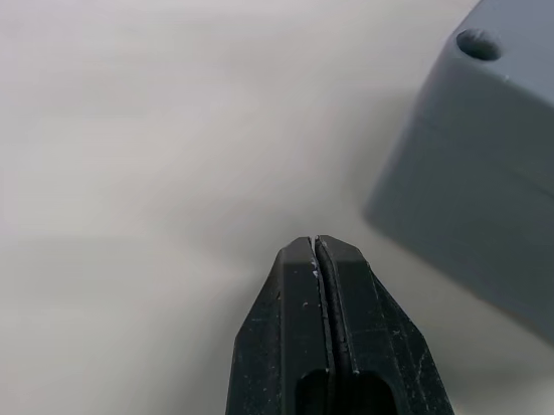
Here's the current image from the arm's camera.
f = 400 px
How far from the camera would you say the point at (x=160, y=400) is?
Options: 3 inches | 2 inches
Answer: 3 inches
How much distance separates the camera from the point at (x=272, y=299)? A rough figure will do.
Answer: 3 inches.
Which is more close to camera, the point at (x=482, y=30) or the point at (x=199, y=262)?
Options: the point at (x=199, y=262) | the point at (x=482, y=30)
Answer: the point at (x=482, y=30)
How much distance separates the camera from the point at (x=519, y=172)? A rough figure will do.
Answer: 3 inches.
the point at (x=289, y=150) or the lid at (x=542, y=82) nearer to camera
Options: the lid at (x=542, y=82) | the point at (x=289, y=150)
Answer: the lid at (x=542, y=82)
